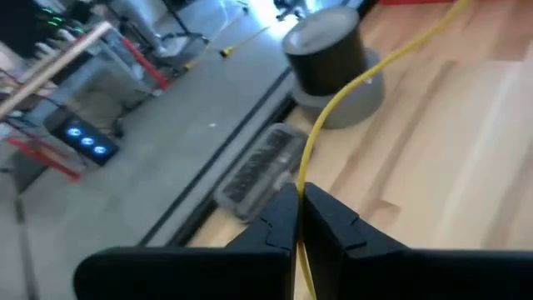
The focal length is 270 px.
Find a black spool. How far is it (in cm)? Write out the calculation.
Position in the image: (322, 44)
Endpoints: (292, 69), (359, 35)
Size in pixels = √((359 − 292)² + (69 − 35)²) = 75 px
Physical size ≈ 9.6 cm
Distance = focal length × physical size / size in pixels = 270 × 9.6 / 75 = 34.6 cm
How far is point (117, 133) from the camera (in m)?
2.613
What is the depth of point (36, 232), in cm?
216.1
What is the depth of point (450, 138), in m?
0.328
